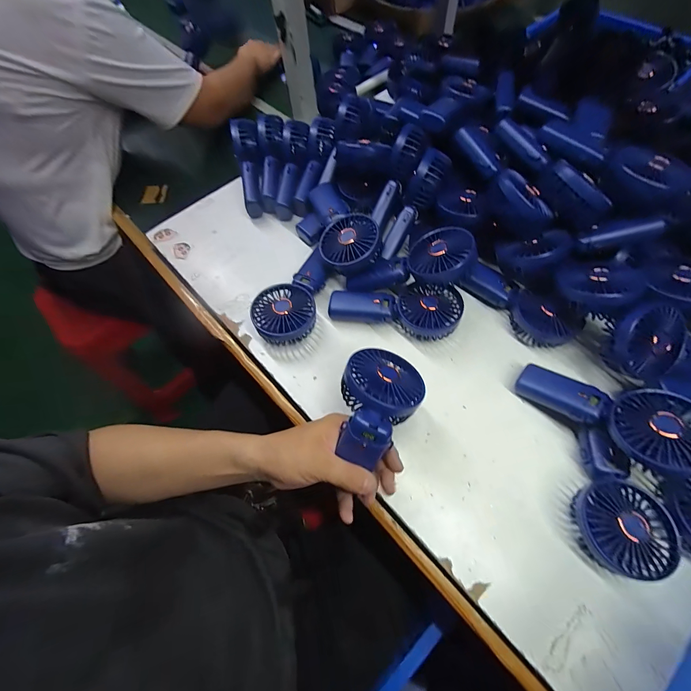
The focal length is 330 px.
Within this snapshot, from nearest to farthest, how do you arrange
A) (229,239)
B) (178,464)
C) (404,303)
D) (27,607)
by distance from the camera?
(27,607), (178,464), (404,303), (229,239)

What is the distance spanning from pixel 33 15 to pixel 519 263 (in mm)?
774

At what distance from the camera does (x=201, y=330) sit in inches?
41.79

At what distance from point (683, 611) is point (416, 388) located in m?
0.34

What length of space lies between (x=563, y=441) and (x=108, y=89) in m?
0.87

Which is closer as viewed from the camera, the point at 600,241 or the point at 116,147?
the point at 600,241

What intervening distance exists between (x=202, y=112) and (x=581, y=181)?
29.31 inches

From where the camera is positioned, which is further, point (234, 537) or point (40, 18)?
point (40, 18)

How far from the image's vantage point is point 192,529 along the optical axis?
0.37 m

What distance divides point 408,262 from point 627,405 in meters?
0.30

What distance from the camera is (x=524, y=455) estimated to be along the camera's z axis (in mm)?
397

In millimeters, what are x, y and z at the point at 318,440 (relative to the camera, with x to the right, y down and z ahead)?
(-25, 90, 323)

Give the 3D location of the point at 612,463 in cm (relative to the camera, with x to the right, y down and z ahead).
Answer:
(29.4, 12.9, 36.4)

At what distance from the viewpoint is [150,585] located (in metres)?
0.29

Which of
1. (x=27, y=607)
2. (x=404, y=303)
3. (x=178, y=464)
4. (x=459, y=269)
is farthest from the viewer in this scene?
(x=404, y=303)

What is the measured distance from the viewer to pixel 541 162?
16.67 inches

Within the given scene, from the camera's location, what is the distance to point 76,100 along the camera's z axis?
55.3 cm

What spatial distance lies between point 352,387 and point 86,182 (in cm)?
67.8

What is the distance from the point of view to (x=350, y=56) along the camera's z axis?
0.90 metres

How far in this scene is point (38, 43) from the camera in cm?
50.7

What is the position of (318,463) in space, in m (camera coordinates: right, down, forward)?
(-0.024, 0.108, 0.311)

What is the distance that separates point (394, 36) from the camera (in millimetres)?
902

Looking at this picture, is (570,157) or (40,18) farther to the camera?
(40,18)
